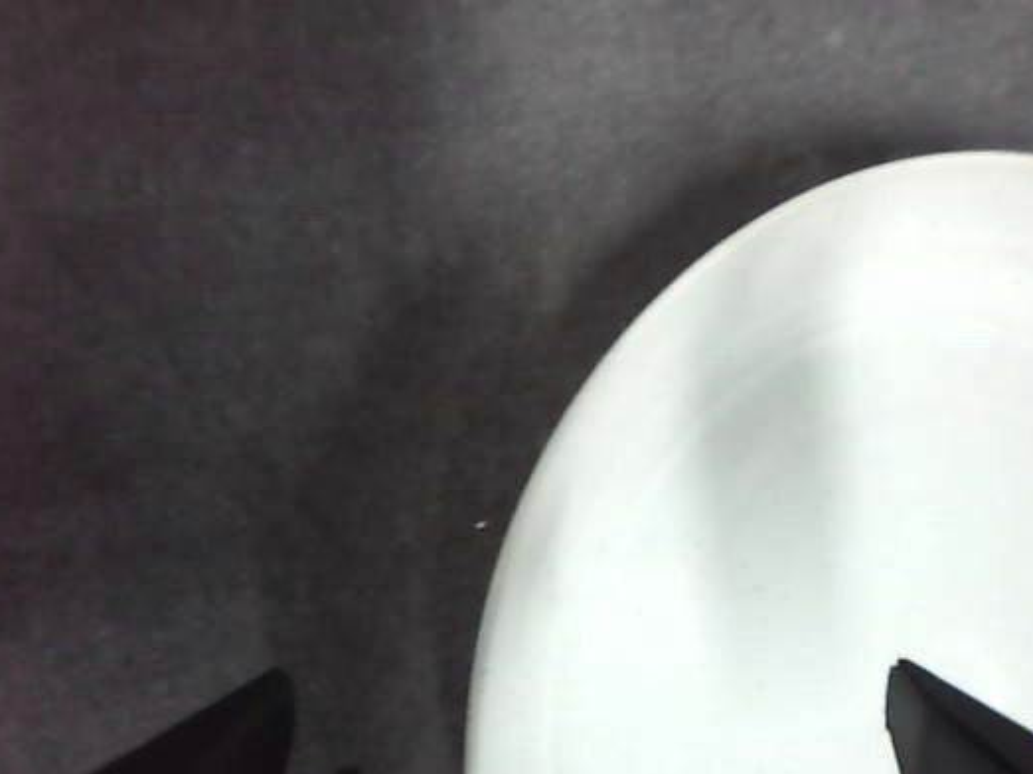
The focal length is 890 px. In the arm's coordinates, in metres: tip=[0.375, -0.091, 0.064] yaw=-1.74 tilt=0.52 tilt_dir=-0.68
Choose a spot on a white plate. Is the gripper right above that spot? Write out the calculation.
White plate: at (905, 425)
Where the gripper would land: (557, 667)
Error right in the image ≈ 0.075 m
Error up in the image ≈ 0.044 m
Image right, in the arm's axes = (cos(yaw), sin(yaw)) = (cos(-1.74), sin(-1.74)) = (-0.168, -0.986)
Image up, in the arm's axes = (-sin(yaw), cos(yaw)) = (0.986, -0.168)
Move = error right × image right + error up × image up = 0.075 × (-0.168, -0.986) + 0.044 × (0.986, -0.168) = (0.031, -0.081) m
Goal = tip + move = (0.375, -0.091) + (0.031, -0.081) = (0.406, -0.172) m
Distance to move = √(0.031² + (-0.081)²) = 0.087 m
Lined up (within 0.02 m)? 0.087 ≥ 0.02, so no
